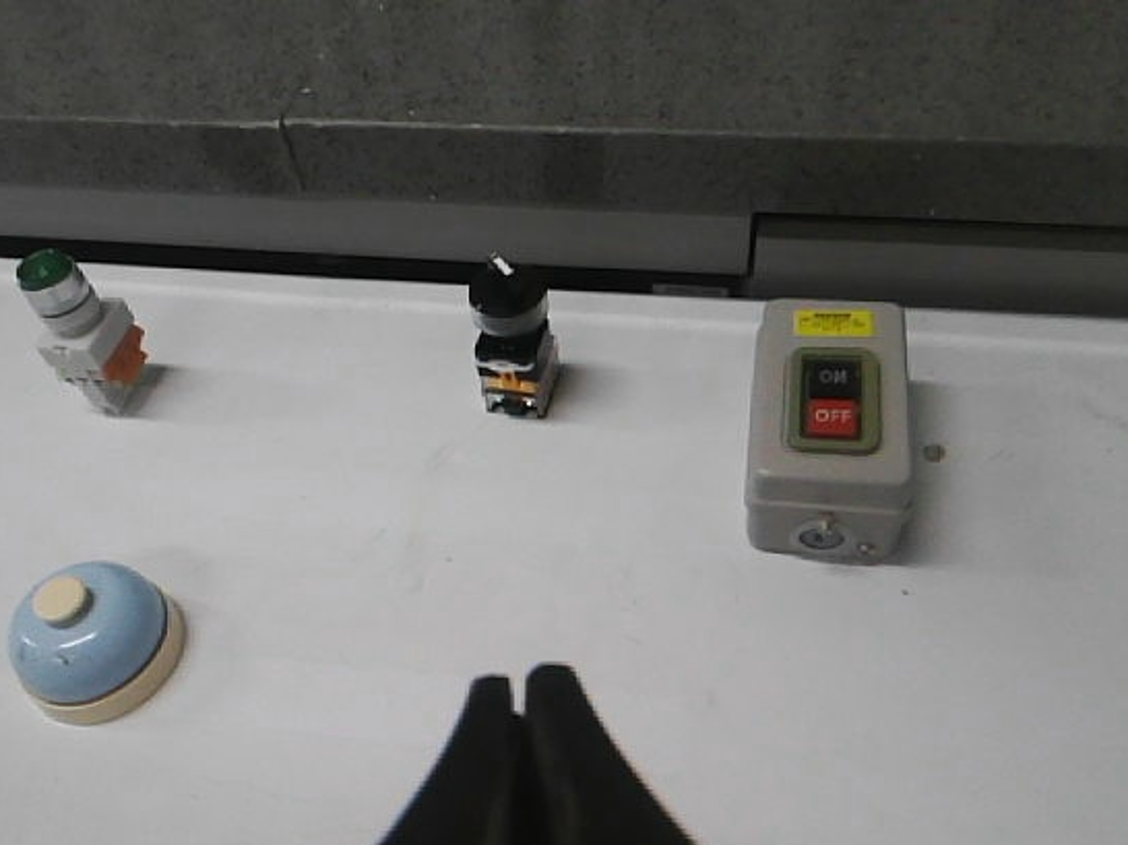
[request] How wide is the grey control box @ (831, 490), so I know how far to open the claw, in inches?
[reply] 2.3
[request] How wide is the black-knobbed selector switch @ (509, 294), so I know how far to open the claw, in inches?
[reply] 1.3
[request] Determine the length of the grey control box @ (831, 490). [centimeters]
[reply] 10.8
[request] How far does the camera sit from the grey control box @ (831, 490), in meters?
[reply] 0.375
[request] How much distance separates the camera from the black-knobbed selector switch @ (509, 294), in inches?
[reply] 16.9
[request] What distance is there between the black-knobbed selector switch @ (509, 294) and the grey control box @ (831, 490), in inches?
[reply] 6.1
